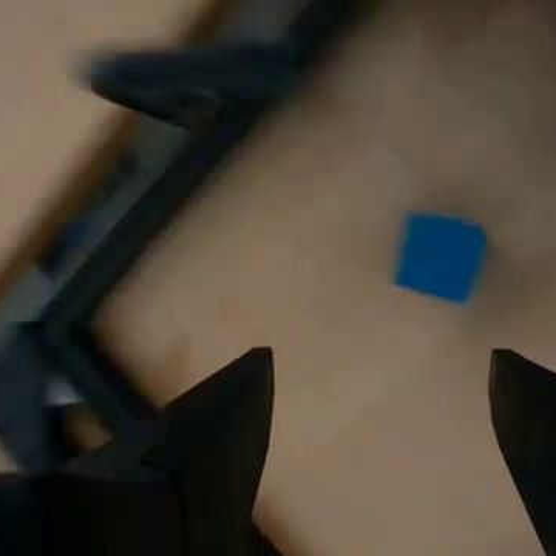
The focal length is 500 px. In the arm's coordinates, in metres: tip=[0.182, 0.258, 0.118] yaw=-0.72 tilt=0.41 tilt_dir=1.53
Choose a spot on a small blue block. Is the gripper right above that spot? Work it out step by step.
Small blue block: pixel (440, 257)
Where the gripper would land: (434, 318)
Offset right in the picture ≈ 0.004 m
Offset up in the picture ≈ 0.026 m
Picture right, in the arm's axes = (cos(yaw), sin(yaw)) = (cos(-0.72), sin(-0.72)) = (0.752, -0.659)
Picture up, in the arm's axes = (-sin(yaw), cos(yaw)) = (0.659, 0.752)
Move = offset right * picture right + offset up * picture up = 0.004 * (0.752, -0.659) + 0.026 * (0.659, 0.752) = (0.020, 0.017) m
New position = tip + move = (0.182, 0.258) + (0.020, 0.017) = (0.202, 0.275) m
Length of the move = sqrt(0.020^2 + 0.017^2) = 0.026 m
Lined up (within 0.02 m)? 0.026 >= 0.02, so no
